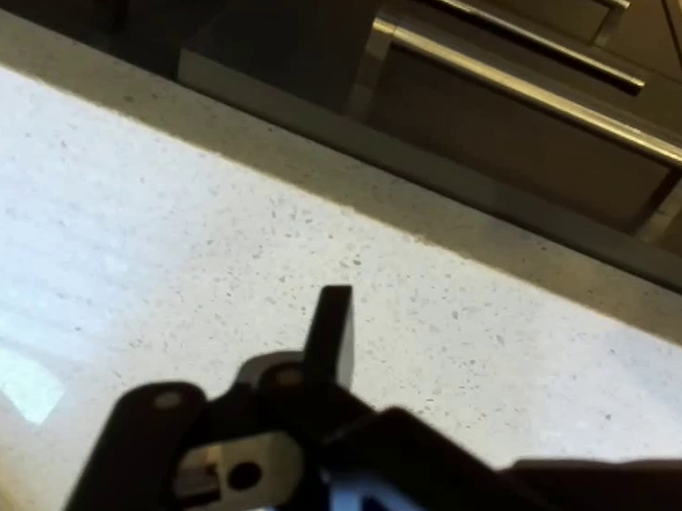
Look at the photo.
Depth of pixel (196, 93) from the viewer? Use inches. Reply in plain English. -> The range from the camera to pixel (196, 93) is 11.7 inches.
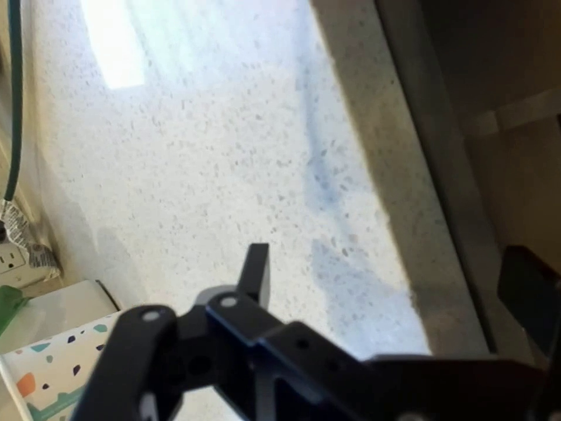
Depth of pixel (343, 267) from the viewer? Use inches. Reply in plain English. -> The range from the camera to pixel (343, 267) is 6.9 inches.
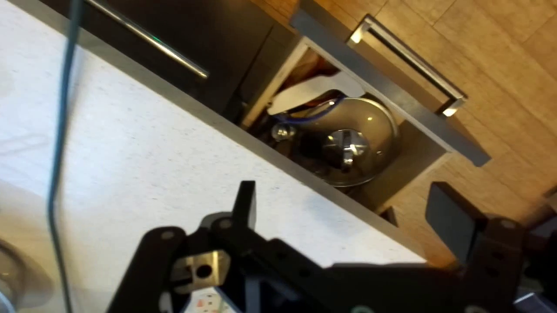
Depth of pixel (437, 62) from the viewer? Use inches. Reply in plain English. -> The range from the camera to pixel (437, 62) is 49.7 inches.
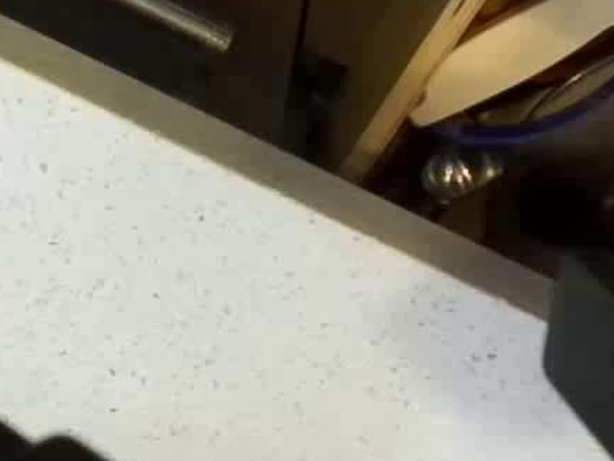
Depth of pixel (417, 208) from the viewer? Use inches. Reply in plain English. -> The range from the camera to pixel (417, 208) is 22.4 inches.
